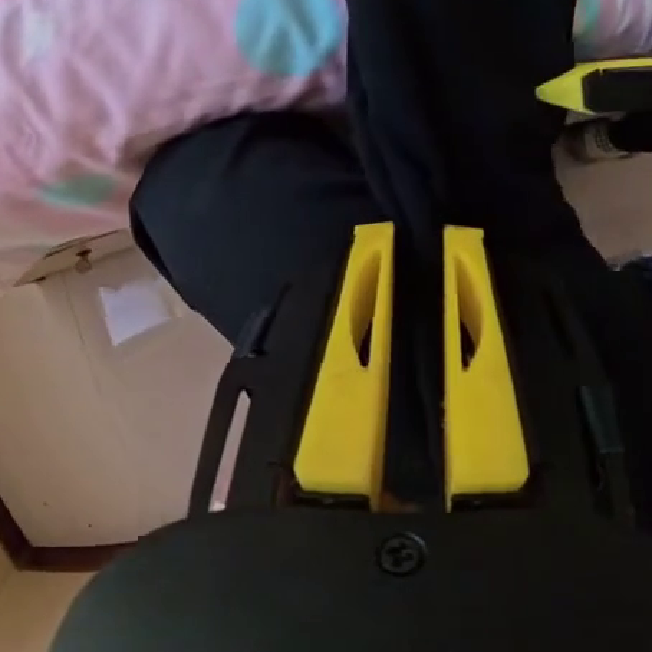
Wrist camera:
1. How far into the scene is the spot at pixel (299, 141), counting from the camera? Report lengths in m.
Somewhere near 0.231 metres.
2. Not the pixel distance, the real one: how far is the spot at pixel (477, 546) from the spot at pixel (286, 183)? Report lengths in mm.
Just about 202 millimetres.
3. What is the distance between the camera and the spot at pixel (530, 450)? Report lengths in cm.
Maybe 6.6 centimetres.
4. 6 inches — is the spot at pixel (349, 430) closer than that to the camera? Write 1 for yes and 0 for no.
1
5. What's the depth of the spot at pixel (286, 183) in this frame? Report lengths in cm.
It's roughly 21.6 centimetres from the lens.
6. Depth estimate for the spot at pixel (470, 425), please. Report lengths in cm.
Around 7.1 centimetres.
